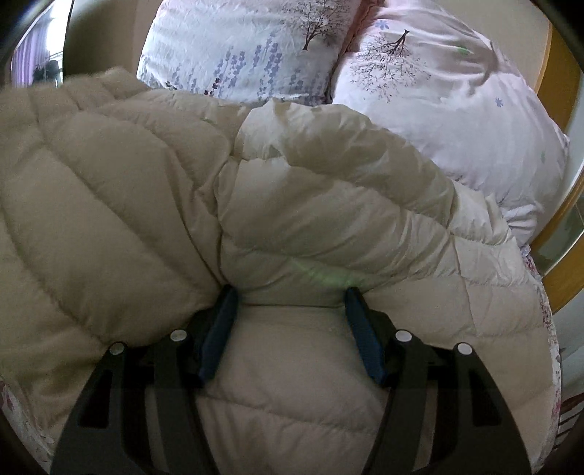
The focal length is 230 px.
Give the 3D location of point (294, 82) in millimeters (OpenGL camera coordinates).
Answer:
(4, 224, -264)

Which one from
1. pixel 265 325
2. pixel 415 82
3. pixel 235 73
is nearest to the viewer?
pixel 265 325

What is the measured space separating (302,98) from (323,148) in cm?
23.6

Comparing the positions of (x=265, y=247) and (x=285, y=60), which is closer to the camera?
(x=265, y=247)

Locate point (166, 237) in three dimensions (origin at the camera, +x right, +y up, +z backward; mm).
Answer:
(-53, 1, -84)

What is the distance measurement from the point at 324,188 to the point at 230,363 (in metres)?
0.089

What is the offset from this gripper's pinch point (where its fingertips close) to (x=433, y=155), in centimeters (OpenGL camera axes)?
(20.1, 15.4, -12.7)

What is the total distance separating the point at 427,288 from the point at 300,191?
0.090 meters

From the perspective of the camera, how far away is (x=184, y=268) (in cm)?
8.8

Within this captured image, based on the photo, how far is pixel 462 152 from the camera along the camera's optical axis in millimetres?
235

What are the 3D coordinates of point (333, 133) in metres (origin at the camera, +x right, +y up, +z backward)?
(0.022, 0.055, -0.106)

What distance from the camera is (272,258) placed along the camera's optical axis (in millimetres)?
104

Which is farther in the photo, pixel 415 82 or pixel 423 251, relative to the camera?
pixel 415 82

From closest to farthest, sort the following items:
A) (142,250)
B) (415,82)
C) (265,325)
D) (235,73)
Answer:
(142,250), (265,325), (415,82), (235,73)

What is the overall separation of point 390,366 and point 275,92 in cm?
33.7

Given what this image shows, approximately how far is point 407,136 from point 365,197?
0.736ft

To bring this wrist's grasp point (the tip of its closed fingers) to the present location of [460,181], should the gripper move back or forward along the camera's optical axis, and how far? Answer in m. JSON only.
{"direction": "forward", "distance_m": 0.132}

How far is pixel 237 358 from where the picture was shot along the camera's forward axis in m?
0.080

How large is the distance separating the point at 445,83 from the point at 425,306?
12.52 inches

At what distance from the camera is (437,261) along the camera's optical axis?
0.117 meters

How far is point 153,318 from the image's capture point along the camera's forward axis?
72mm

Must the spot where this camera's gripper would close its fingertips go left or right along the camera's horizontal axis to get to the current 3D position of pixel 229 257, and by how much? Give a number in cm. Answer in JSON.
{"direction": "left", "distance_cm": 3.0}

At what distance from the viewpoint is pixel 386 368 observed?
6.1cm

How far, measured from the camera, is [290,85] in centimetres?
26.8

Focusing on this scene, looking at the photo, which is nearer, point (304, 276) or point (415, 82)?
point (304, 276)

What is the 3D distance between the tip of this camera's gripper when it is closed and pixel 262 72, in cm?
30.8

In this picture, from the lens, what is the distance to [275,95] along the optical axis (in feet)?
0.908
